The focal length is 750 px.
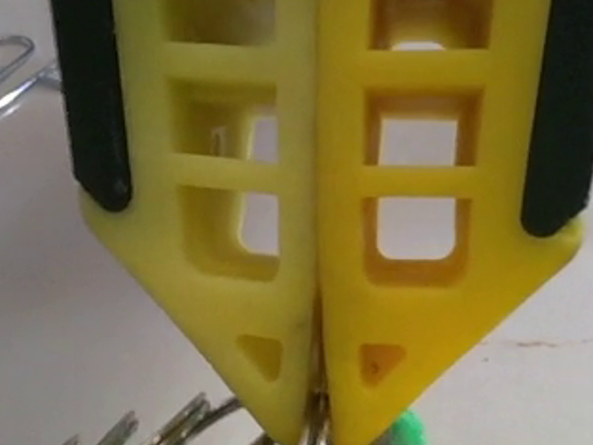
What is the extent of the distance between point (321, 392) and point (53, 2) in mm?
50

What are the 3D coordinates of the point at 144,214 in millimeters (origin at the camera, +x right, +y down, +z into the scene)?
(-16, -1, 77)

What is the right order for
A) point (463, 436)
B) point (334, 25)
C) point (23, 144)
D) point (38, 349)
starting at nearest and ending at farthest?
1. point (334, 25)
2. point (463, 436)
3. point (38, 349)
4. point (23, 144)

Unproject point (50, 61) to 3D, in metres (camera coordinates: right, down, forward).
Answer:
(-0.160, -0.105, 0.480)

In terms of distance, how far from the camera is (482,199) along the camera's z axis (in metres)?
0.071

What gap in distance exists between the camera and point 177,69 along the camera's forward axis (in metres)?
0.071

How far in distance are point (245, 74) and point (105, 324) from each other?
251mm

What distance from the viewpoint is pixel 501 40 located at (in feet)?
0.213

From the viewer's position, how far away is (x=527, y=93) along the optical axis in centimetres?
6.6

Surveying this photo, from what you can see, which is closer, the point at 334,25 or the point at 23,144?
the point at 334,25

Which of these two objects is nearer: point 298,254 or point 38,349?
point 298,254

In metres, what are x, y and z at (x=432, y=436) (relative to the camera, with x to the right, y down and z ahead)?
(0.046, 0.072, 0.251)

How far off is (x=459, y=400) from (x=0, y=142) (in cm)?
28.9

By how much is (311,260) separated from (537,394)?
0.685ft

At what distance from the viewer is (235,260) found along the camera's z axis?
0.271 ft

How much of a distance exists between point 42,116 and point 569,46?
405 millimetres

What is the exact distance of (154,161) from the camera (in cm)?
7.5

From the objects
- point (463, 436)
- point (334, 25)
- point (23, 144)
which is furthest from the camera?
point (23, 144)

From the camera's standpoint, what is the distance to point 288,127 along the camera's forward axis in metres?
0.071

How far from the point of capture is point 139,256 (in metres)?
0.079

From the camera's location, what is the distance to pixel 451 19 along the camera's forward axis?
0.255ft

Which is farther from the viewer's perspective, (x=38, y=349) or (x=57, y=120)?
(x=57, y=120)

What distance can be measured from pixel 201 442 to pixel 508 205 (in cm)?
20.9
